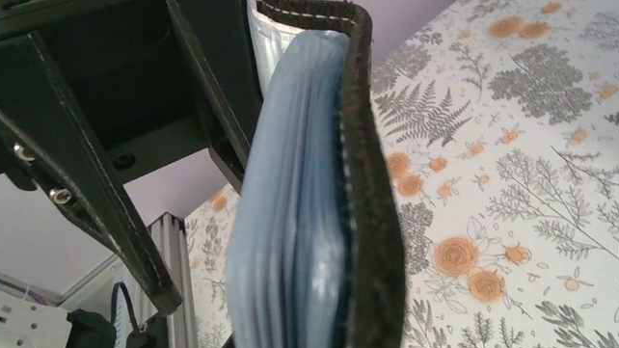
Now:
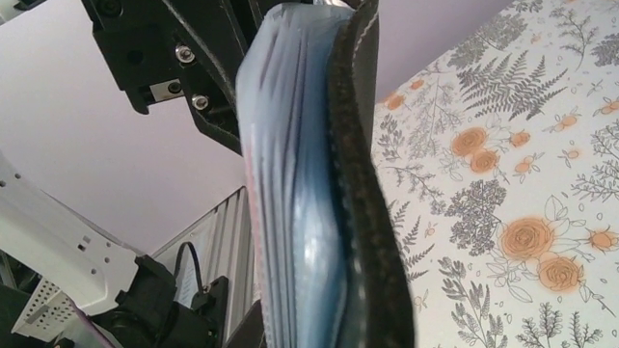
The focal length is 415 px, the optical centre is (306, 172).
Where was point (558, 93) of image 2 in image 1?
[465, 122]
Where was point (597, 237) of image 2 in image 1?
[511, 252]
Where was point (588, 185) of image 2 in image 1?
[499, 207]
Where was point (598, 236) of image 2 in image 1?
[511, 251]
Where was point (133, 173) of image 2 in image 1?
[40, 209]
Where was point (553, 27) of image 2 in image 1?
[454, 60]
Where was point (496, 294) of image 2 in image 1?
[436, 308]
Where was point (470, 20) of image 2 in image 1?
[379, 47]
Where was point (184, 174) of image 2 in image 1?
hidden
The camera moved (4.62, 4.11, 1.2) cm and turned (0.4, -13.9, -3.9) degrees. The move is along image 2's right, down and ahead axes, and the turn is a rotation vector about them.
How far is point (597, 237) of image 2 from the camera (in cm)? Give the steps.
In image 1: (511, 252)
Lens distortion: small
With the camera's turn undone = (511, 252) rotated by (-0.4, 13.9, 3.9) degrees = (649, 289)
Shift in x = 649 - 597 = 52 px
Pixels from centre = 649 - 306 = 343 px
Depth = (focal length * move right - pixels from centre * move ahead) / shift = (415 * 4.62 - 343 * 1.2) / 52 = (1917.3 - 411.6) / 52 = 1505.7 / 52 = 29.0 cm
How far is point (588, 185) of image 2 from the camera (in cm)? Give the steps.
In image 1: (499, 207)
Lens distortion: small
With the camera's turn undone = (499, 207) rotated by (-0.4, 13.9, 3.9) degrees = (637, 235)
Shift in y = 235 - 185 = 50 px
Pixels from centre = 235 - 172 = 63 px
Depth = (focal length * move down - pixels from centre * move ahead) / shift = (415 * 4.11 - 63 * 1.2) / 50 = (1705.65 - 75.6) / 50 = 1630.05 / 50 = 32.6 cm
